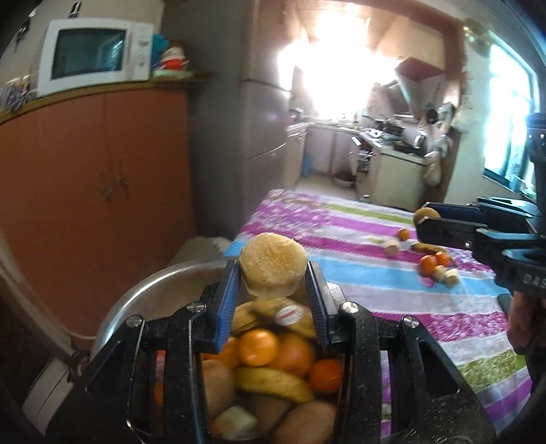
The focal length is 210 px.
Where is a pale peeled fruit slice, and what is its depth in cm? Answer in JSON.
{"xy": [273, 261], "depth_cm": 11.1}
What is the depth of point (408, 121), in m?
1.899
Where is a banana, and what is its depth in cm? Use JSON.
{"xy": [256, 379], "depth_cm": 14.8}
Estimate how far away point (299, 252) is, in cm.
11.5
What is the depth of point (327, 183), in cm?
277.4
